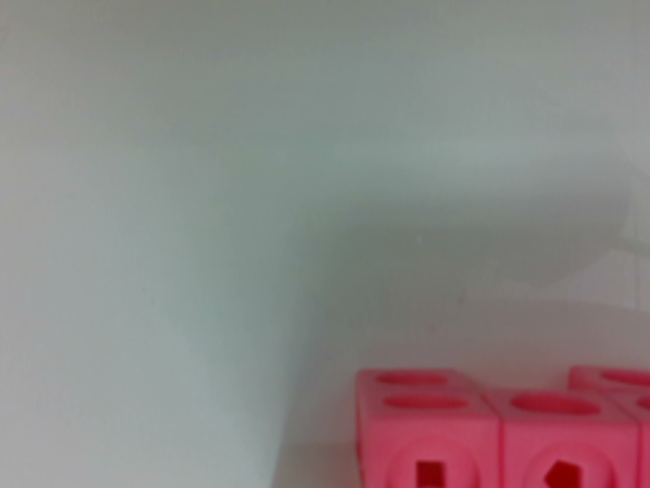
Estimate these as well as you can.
[request] What's the range from the camera to the spot at (576, 96)? Tell me briefly.
[reply] About 14.8 cm.
[request] Depth reading at the spot at (217, 409)? Tell me briefly.
[reply] About 14.8 cm from the camera.
[request] What's the camera's distance to the spot at (96, 450)? Tell me briefly.
[reply] The spot at (96, 450) sits about 14.8 cm away.
[request] Say the depth of the spot at (11, 283). Tell me briefly.
[reply] Roughly 14.7 cm.
[request] Work out how far the spot at (440, 245) is from the camera's viewpoint. Tell me briefly.
[reply] It's 14.9 cm away.
